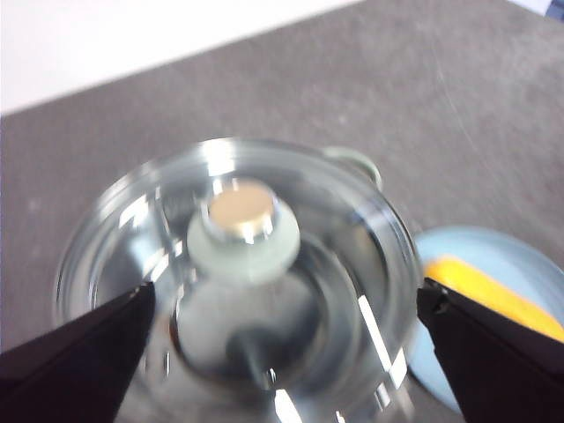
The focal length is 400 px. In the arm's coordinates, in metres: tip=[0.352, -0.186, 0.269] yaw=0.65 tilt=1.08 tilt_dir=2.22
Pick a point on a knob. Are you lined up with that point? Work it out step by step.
Knob: at (243, 230)
Spot straight below the gripper: (288, 411)
Offset right in the picture ≈ -0.025 m
Offset up in the picture ≈ 0.074 m
Picture right, in the arm's axes = (cos(yaw), sin(yaw)) = (cos(0.65), sin(0.65)) = (0.796, 0.605)
Picture up, in the arm's axes = (-sin(yaw), cos(yaw)) = (-0.605, 0.796)
Move = offset right × picture right + offset up × picture up = -0.025 × (0.796, 0.605) + 0.074 × (-0.605, 0.796) = (-0.065, 0.044) m
New position = tip + move = (0.352, -0.186) + (-0.065, 0.044) = (0.287, -0.142) m
Length of the move = √((-0.065)² + 0.044²) = 0.078 m
Lined up (within 0.02 m)? 0.078 ≥ 0.02, so no
